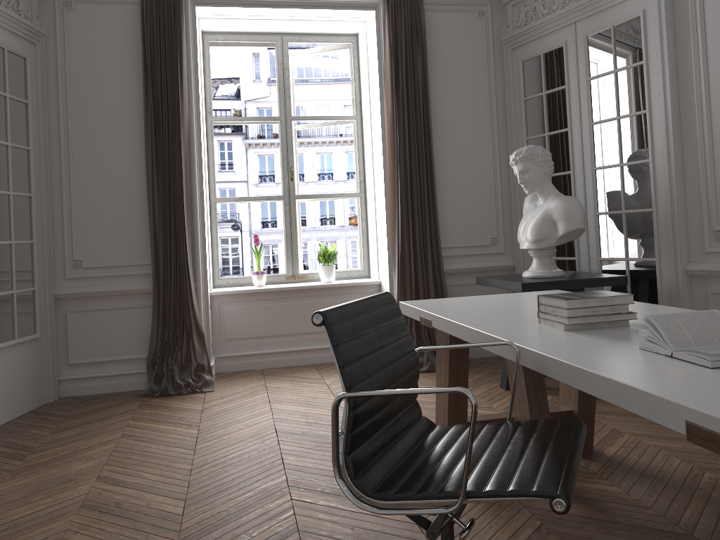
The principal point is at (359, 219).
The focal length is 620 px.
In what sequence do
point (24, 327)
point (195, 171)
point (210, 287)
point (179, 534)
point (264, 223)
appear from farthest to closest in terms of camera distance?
point (264, 223), point (210, 287), point (195, 171), point (24, 327), point (179, 534)

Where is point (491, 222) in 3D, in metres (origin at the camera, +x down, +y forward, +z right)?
(0.03, 5.43, 1.15)

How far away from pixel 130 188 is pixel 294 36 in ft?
6.95

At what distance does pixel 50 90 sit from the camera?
475 cm

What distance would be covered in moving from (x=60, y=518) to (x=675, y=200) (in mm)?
3808

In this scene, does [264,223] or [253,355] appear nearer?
[253,355]

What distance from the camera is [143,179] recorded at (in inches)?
192

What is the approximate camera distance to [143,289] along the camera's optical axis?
15.7ft

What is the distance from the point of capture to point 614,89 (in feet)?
14.5

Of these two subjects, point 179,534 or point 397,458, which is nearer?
point 397,458

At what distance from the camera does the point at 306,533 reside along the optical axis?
2.32 meters

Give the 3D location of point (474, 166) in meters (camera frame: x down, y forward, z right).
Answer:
(-0.46, 5.41, 1.00)

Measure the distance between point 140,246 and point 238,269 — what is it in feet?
11.9

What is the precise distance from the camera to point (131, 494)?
277 cm

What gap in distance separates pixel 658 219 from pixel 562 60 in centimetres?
148

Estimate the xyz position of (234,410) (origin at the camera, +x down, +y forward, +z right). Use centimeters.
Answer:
(125, 405, -82)

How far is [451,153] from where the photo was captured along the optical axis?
5377mm

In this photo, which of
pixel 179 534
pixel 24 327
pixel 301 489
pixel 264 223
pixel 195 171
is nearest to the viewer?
pixel 179 534

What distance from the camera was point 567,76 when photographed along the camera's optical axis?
4.78 meters

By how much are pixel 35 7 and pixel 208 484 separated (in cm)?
368

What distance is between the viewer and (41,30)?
4.62m

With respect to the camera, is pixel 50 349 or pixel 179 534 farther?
pixel 50 349

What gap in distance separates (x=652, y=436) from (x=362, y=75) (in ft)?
12.8
